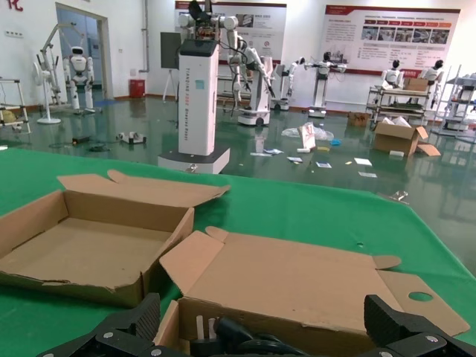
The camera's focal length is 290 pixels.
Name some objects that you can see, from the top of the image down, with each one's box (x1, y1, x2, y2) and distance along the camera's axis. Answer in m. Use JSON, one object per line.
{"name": "white humanoid robot", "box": [158, 0, 238, 173], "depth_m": 2.664}
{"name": "wall poster board", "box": [175, 1, 286, 63], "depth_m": 6.206}
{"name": "wall poster board", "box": [319, 5, 460, 77], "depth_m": 5.963}
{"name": "white humanoid robot", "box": [230, 36, 274, 126], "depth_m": 5.085}
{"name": "white humanoid robot", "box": [63, 46, 95, 113], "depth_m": 5.173}
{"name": "white humanoid robot", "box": [304, 52, 347, 118], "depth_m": 6.368}
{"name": "white humanoid robot", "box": [271, 57, 305, 111], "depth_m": 6.434}
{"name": "white humanoid robot", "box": [382, 60, 404, 89], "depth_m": 5.584}
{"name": "white humanoid robot", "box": [419, 60, 444, 110], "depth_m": 5.366}
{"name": "white standing fan", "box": [33, 62, 62, 124], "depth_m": 5.133}
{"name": "red box", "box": [129, 80, 145, 98], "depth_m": 7.148}
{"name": "open brown cardboard box", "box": [374, 123, 440, 156], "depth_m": 4.334}
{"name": "clear plastic bag", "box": [281, 126, 334, 141], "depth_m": 4.848}
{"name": "open brown cardboard box", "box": [0, 170, 229, 306], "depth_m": 0.472}
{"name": "open brown cardboard box", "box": [155, 228, 469, 356], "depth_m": 0.325}

